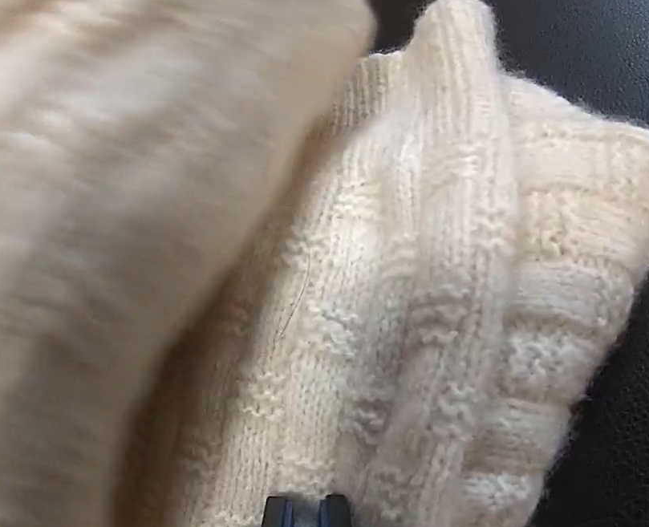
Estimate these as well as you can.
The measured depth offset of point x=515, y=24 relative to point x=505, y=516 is 8.8 cm.
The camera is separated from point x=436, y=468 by 9.2 cm.
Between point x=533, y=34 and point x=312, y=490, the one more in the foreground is point x=312, y=490.
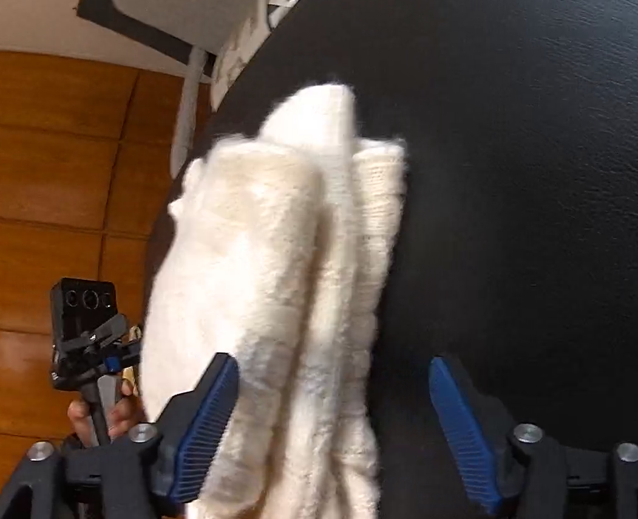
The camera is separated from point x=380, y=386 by 16.0 cm.
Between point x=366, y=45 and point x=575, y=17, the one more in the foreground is point x=575, y=17.
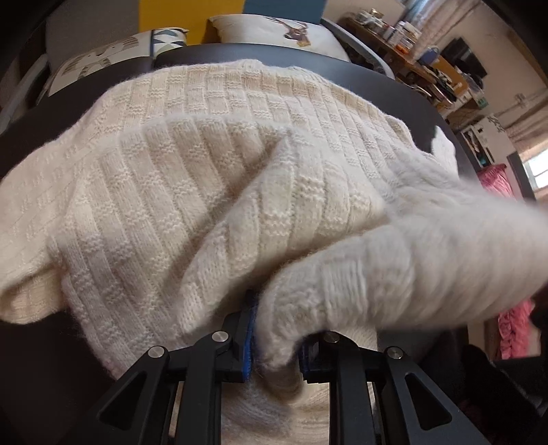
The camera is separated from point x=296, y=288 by 8.9 cm.
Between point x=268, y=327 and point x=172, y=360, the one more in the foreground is point x=172, y=360.
